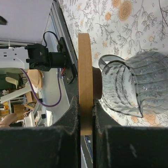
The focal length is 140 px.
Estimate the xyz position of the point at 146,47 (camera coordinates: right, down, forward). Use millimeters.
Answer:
(118, -70, 257)

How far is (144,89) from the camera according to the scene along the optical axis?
0.587 ft

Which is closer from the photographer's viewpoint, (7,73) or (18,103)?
(18,103)

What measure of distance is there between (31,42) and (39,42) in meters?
0.05

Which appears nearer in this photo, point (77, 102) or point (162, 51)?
point (77, 102)

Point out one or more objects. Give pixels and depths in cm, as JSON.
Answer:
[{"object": "dripper", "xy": [143, 87], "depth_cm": 17.8}]

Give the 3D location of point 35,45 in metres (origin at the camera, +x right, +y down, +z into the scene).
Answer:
(-0.165, -0.132, 0.479)

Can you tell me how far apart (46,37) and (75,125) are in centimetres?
78.6

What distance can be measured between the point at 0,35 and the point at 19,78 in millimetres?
3561

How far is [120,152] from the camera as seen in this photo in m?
0.03

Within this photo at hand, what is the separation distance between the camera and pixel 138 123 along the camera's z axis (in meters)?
0.28

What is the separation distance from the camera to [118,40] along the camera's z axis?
1.042 feet

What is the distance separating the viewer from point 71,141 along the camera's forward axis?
44 millimetres

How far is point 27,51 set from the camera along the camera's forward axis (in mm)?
466

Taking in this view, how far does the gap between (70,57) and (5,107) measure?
360.7 centimetres

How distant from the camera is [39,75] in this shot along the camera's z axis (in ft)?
2.87

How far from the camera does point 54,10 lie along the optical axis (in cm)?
64.6
